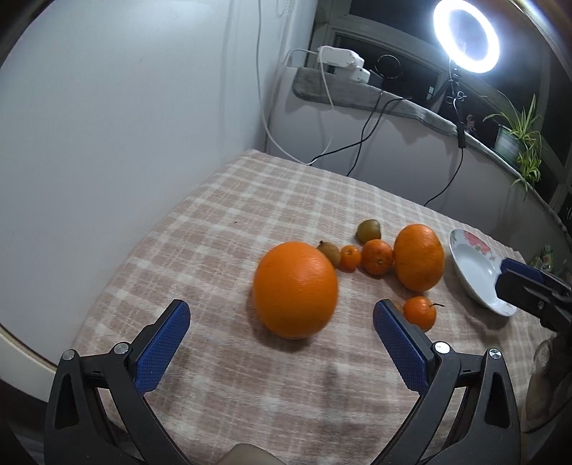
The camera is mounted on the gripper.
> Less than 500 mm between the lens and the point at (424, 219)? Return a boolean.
True
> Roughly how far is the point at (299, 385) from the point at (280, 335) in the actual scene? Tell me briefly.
Roughly 40 mm in a straight line.
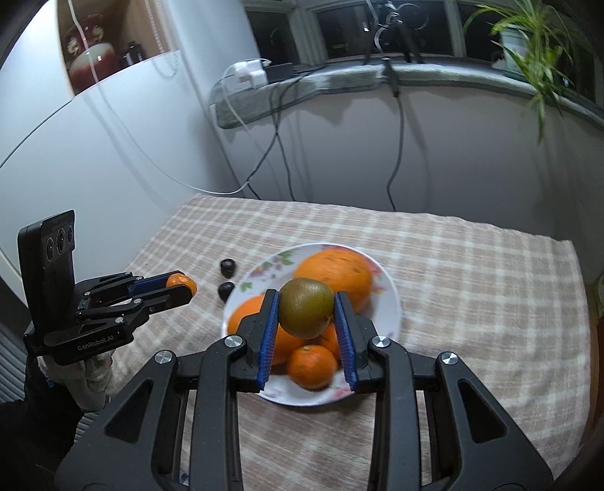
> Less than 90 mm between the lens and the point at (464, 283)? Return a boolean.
False
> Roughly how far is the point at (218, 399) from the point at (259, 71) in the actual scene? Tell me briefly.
Roughly 552 mm in a straight line.
